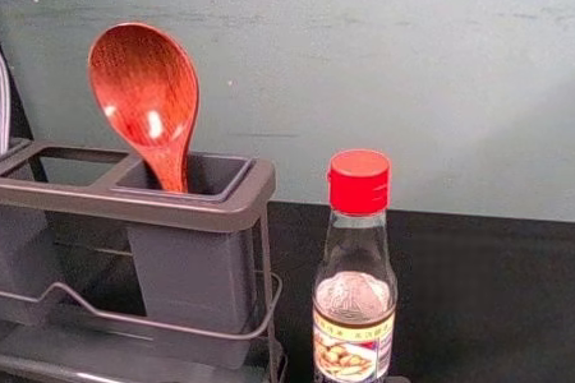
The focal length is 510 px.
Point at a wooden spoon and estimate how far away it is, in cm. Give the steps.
Pixel: (143, 88)
Opposite edges: (102, 33), (191, 142)
Size in the image = sqrt((191 - 102)^2 + (142 - 33)^2) = 141 px
Actual size: about 7.3 cm
Depth = focal length * actual size / size in the image = 510 * 7.3 / 141 = 26.4 cm
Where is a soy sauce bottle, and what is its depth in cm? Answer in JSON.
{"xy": [357, 319], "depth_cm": 27.5}
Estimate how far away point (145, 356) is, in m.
0.366
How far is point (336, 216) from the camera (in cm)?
26.0
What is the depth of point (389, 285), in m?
0.275
